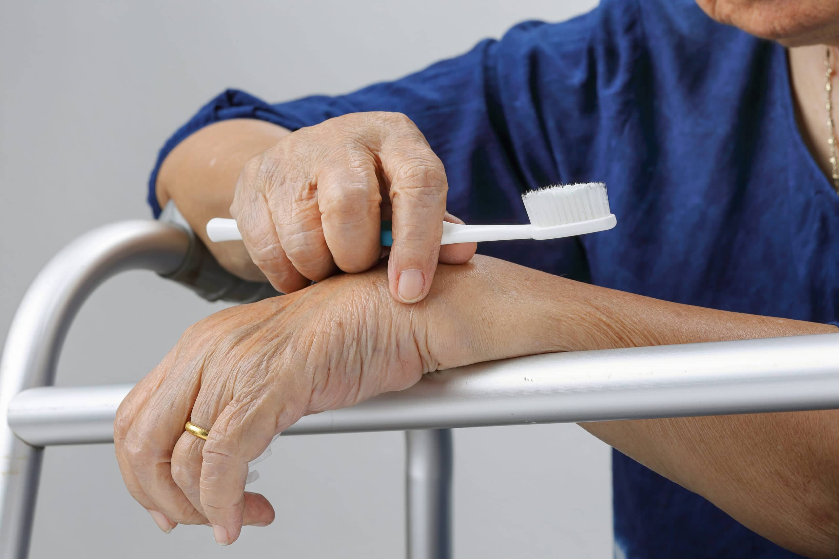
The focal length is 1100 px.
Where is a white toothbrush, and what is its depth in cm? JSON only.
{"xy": [539, 210], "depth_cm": 44.4}
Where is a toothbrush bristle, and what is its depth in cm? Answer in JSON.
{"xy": [566, 204], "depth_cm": 44.1}
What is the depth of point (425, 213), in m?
0.450
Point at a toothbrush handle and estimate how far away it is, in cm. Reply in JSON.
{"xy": [449, 232], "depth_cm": 46.3}
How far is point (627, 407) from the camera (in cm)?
39.9
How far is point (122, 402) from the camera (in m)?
0.445
